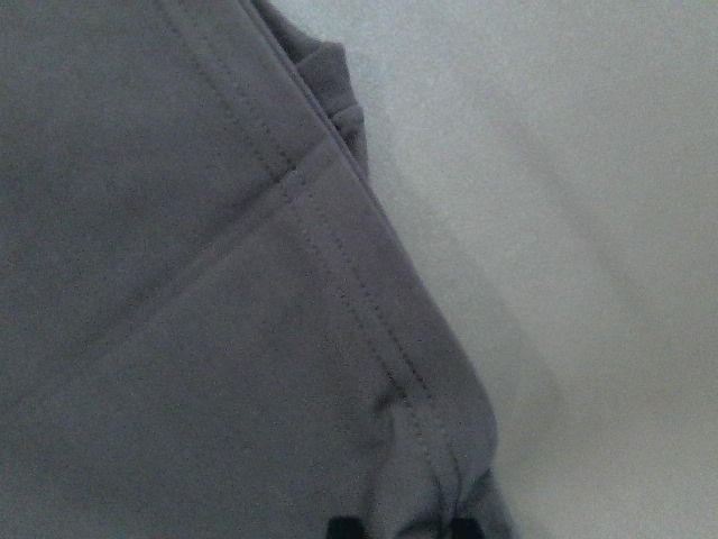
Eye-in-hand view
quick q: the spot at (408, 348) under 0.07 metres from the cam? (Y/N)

N

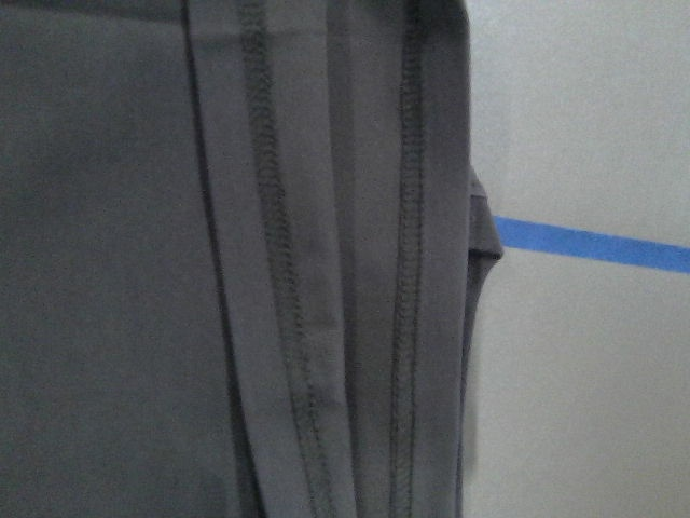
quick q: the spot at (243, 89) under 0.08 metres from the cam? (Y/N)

N

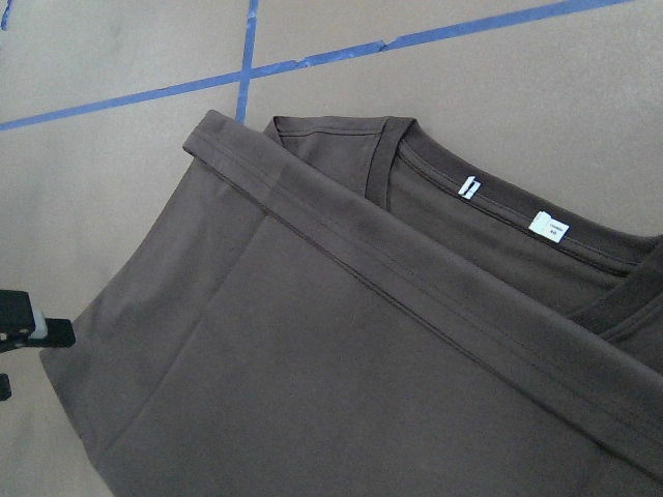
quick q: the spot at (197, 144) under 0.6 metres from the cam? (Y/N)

Y

